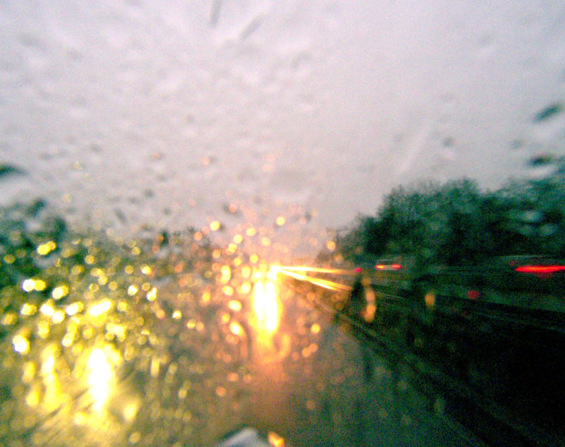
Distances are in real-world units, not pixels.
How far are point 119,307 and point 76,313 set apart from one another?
1.69 metres

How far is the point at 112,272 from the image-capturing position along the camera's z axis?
2996 cm

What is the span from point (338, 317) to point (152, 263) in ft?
118

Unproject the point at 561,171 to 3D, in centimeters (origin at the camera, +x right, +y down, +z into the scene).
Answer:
(3056, -531, 4384)

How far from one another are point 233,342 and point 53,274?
60.1ft

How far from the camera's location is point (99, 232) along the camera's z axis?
117 feet

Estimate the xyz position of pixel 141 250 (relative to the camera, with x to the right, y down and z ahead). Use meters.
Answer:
(-16.29, 3.12, 39.96)

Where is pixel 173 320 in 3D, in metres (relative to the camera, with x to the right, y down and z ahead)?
(-3.47, 3.05, 10.76)

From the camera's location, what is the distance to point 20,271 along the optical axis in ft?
58.2

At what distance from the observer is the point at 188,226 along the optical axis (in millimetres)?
69187

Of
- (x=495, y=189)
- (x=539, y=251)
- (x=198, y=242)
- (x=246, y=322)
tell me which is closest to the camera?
(x=246, y=322)

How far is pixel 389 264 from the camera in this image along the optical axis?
1233 inches

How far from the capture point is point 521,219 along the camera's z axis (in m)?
48.3

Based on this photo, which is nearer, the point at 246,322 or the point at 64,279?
the point at 246,322

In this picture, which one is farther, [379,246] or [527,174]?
[379,246]

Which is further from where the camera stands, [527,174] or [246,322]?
[527,174]

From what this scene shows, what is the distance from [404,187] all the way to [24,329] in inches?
3060

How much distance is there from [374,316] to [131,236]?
3796 cm

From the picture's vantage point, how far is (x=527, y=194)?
4325 cm

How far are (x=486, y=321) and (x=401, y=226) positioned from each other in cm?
5748

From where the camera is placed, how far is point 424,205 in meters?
54.7

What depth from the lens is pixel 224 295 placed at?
19.7 metres

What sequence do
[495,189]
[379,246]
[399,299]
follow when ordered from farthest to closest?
1. [379,246]
2. [495,189]
3. [399,299]
